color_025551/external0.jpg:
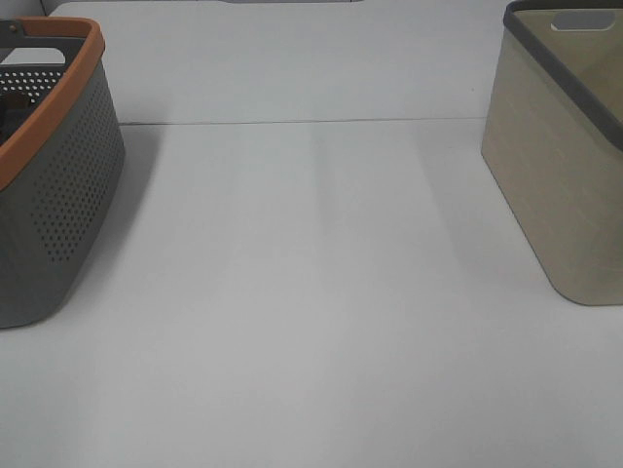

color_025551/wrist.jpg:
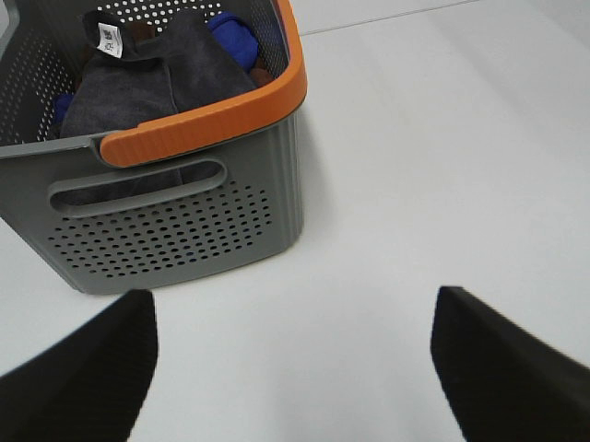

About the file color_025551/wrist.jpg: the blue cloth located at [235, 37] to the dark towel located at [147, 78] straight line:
11.8 cm
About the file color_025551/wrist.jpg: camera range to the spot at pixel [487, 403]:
9.3 cm
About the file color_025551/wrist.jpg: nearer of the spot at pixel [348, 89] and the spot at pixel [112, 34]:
the spot at pixel [112, 34]
